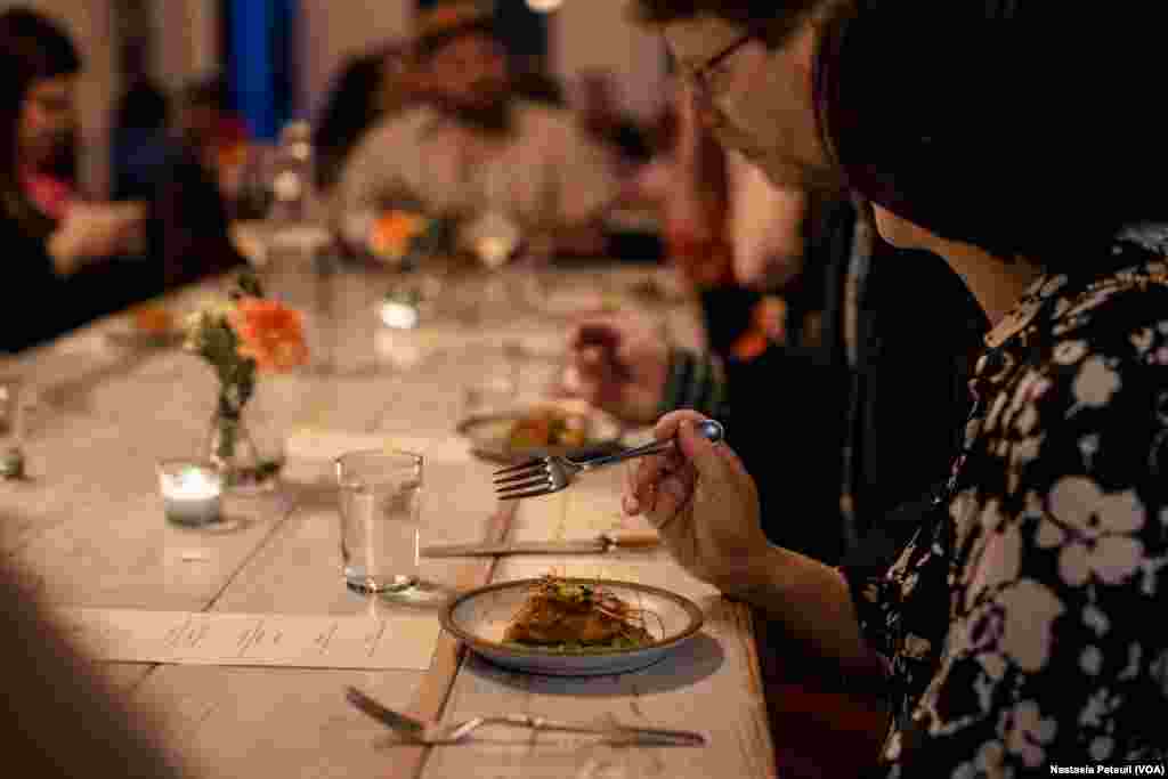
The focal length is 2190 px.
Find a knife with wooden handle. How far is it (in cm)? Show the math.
Location: (549, 546)
Endpoints: (421, 553), (659, 540)
Apparent size = sqrt((659 - 421)^2 + (553 - 540)^2) = 238 px
Physical size: about 18.6 cm
Depth = focal length * physical size / apparent size = 2190 * 18.6 / 238 = 171.2 cm
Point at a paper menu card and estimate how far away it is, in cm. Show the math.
Location: (253, 640)
Endpoints: (71, 633), (432, 643)
Apparent size = sqrt((432 - 71)^2 + (643 - 633)^2) = 361 px
Physical size: about 24.6 cm
Depth = focal length * physical size / apparent size = 2190 * 24.6 / 361 = 149.2 cm
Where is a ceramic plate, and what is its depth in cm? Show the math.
Location: (507, 600)
Endpoints: (444, 626), (698, 629)
Apparent size = sqrt((698 - 444)^2 + (629 - 626)^2) = 254 px
Physical size: about 17.2 cm
Depth = focal length * physical size / apparent size = 2190 * 17.2 / 254 = 148.3 cm
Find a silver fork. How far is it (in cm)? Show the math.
Location: (528, 722)
Endpoints: (346, 697), (703, 739)
Apparent size = sqrt((703 - 346)^2 + (739 - 697)^2) = 359 px
Physical size: about 21.9 cm
Depth = focal length * physical size / apparent size = 2190 * 21.9 / 359 = 133.6 cm
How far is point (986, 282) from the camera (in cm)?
144.7
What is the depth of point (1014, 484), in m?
1.28
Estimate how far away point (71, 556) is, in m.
1.68
